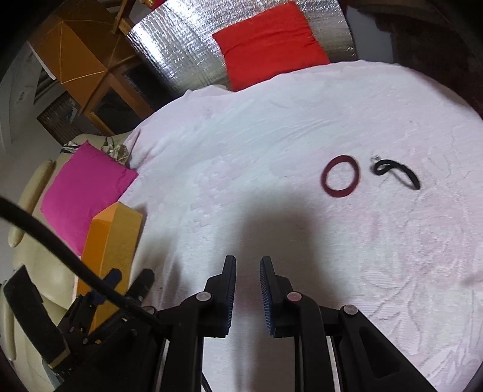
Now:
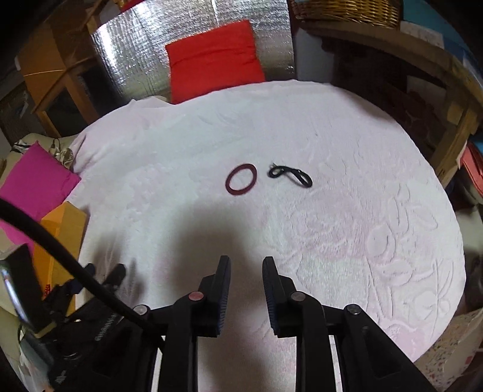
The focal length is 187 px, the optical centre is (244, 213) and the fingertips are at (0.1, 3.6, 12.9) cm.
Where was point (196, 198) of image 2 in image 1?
[283, 200]
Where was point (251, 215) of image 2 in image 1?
[359, 225]
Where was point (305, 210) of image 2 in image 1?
[417, 220]
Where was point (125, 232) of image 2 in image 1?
[189, 239]
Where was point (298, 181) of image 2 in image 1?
[405, 181]
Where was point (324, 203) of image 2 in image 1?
[434, 212]
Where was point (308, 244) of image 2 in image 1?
[422, 267]
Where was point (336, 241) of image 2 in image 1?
[449, 262]
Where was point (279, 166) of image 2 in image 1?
[385, 159]
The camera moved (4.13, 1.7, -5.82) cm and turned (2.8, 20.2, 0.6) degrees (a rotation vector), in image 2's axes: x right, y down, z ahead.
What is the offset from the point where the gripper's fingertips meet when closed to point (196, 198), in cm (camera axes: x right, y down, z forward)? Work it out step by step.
Same point in image 1: (283, 200)
Lens distortion: too large to triangulate
Estimated depth ≈ 27.4 cm
Right of the camera ≈ -7.2 cm
Down from the camera ≈ -2.2 cm
From the fingertips = (right, down, depth) - fingertips = (-7.2, -2.2, 27.4) - (0.1, 3.6, 12.9) = (-7.3, -5.8, 14.5) cm
Would the fingertips close on that exact spot? no
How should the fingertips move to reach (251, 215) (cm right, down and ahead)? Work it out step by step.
Same point in image 1: (359, 225)
Lens distortion: too large to triangulate
Estimated depth ≈ 24.3 cm
Right of the camera = (x - centre x) · depth / focal length = (251 - 244) · 24.3 / 187 = 0.9 cm
Down from the camera = (y - centre y) · depth / focal length = (215 - 213) · 24.3 / 187 = 0.3 cm
From the fingertips = (right, down, depth) - fingertips = (0.9, 0.3, 24.3) - (0.1, 3.6, 12.9) = (0.8, -3.3, 11.4) cm
Would the fingertips close on that exact spot? no
